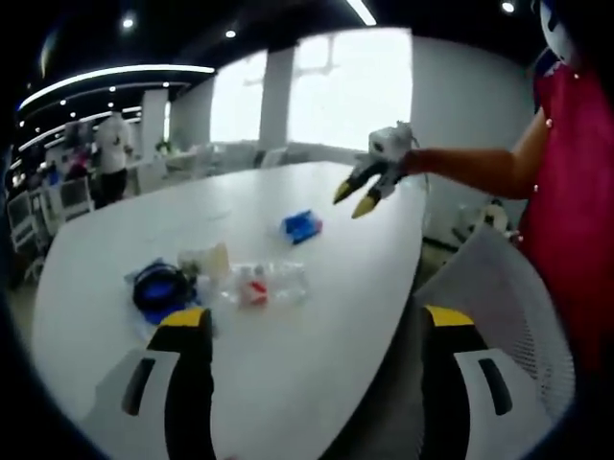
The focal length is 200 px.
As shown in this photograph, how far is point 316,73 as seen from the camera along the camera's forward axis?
2.306 m

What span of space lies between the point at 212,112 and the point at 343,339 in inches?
194.81

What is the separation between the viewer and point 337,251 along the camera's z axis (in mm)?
470

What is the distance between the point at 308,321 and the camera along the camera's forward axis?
0.278 metres

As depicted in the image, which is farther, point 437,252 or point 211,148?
point 211,148

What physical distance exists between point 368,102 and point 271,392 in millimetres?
2674

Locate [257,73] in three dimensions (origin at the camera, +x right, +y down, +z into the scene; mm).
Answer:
(-1028, -2708, 2795)

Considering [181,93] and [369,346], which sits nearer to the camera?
[369,346]

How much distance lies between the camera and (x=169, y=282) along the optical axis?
28.0 cm

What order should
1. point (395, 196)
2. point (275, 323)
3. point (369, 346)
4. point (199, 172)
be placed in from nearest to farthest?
point (369, 346), point (275, 323), point (395, 196), point (199, 172)

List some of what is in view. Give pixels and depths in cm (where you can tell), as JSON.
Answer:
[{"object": "white oval table", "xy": [317, 287], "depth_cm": 35.2}, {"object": "paper cup", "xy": [206, 259], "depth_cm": 30.3}, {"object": "grey mesh chair", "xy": [499, 307]}, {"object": "clear plastic bottle", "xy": [264, 286]}, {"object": "blue packet", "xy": [300, 226], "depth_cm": 53.5}]

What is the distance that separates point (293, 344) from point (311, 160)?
2.771m

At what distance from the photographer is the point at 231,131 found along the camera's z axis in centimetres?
352.6

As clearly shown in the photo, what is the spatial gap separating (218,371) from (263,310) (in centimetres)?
12.4

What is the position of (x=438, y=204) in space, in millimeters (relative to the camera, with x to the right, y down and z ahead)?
(1401, -229, 1998)

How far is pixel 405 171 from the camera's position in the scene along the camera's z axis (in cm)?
36.7

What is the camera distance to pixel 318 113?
2514mm

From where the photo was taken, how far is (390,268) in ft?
1.368
